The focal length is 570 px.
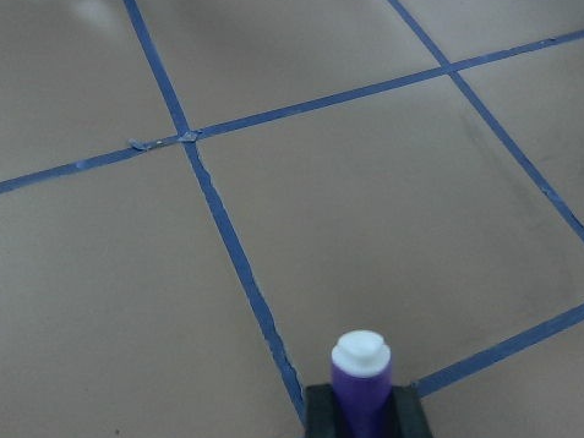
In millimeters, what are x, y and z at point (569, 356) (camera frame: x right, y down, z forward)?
(179, 89, 358)

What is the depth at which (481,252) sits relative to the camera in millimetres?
397

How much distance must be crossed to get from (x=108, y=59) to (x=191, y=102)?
3.30 inches

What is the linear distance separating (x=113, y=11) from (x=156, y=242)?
0.808 feet

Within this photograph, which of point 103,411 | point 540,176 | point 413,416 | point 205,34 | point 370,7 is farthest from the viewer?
point 370,7

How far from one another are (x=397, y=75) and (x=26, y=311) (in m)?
0.34

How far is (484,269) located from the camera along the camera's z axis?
389mm

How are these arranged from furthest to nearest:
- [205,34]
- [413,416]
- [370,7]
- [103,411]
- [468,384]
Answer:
[370,7], [205,34], [468,384], [103,411], [413,416]

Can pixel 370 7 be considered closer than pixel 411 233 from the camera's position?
No

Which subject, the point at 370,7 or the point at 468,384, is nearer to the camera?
the point at 468,384

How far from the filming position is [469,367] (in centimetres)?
34.9

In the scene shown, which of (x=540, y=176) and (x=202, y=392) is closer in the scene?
(x=202, y=392)

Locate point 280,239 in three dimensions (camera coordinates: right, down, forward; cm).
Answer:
(-0.7, 1.4, 39.1)

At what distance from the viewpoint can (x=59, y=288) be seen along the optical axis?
1.180 feet

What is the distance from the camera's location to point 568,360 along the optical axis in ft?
1.17

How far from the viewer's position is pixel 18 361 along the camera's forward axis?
33.3 cm

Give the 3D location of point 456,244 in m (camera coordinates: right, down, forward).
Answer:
(0.117, 0.018, 0.400)

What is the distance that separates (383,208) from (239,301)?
0.417 ft

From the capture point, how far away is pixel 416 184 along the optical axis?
1.401 ft

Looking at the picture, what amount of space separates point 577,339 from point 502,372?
0.198ft

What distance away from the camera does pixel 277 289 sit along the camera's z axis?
370mm

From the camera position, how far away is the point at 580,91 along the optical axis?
1.644 feet

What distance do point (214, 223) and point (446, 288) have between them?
0.16 m
